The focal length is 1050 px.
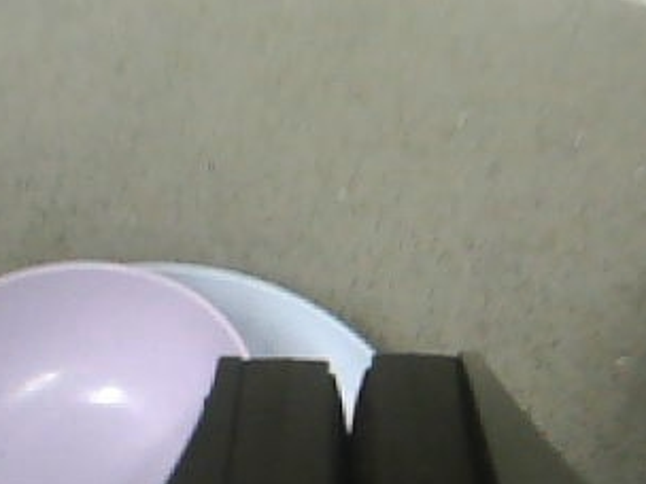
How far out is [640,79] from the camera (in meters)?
0.572

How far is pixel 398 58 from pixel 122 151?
0.531 feet

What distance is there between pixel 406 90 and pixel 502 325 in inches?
6.18

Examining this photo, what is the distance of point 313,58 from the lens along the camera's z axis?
57.2 centimetres

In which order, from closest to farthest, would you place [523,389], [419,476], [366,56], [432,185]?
[419,476] → [523,389] → [432,185] → [366,56]

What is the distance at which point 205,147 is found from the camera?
522 mm

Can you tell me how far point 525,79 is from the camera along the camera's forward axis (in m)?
0.568

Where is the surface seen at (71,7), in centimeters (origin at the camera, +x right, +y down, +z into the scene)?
(-14.2, -13.3, 59.0)

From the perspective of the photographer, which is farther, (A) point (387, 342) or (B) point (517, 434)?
(A) point (387, 342)

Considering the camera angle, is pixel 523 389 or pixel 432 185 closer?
pixel 523 389

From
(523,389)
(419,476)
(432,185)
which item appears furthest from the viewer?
(432,185)

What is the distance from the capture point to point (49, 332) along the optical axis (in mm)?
402

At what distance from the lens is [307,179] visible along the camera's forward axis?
0.511 meters

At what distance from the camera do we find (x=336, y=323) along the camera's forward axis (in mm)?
414

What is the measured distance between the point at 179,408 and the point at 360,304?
0.322 ft

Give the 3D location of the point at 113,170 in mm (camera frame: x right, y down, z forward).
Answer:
(-100, -34, 508)

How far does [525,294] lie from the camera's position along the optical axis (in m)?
0.471

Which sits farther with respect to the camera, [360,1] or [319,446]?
[360,1]

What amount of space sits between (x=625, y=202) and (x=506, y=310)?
9.5cm

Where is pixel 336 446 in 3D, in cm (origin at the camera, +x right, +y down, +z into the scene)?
(0.1, 1.9, 9.8)

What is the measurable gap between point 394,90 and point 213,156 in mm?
107

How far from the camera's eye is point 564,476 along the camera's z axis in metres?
0.092

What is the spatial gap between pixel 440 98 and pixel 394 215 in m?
0.090
